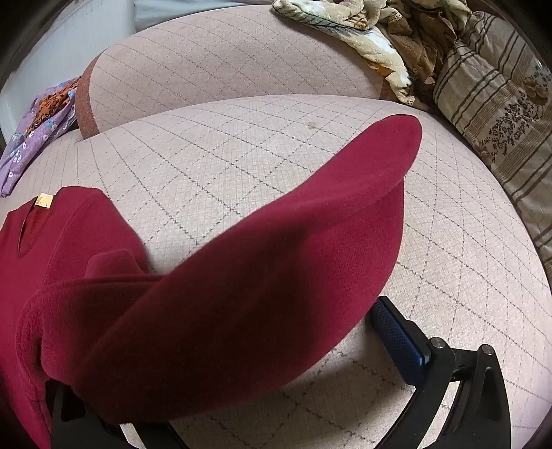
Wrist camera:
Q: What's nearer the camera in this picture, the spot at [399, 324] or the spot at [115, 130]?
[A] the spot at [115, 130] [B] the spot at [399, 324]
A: [B]
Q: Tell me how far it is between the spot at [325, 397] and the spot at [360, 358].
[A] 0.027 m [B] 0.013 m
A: [A]
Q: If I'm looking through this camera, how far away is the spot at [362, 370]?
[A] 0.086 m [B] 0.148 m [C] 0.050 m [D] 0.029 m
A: [A]
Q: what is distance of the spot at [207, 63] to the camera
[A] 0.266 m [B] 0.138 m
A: [A]
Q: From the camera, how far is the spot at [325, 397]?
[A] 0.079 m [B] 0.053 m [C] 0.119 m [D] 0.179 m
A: [A]
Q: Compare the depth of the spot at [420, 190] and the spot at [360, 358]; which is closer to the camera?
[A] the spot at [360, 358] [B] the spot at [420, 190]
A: [A]
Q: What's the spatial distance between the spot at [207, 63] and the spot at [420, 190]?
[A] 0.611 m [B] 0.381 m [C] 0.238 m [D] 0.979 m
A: [B]
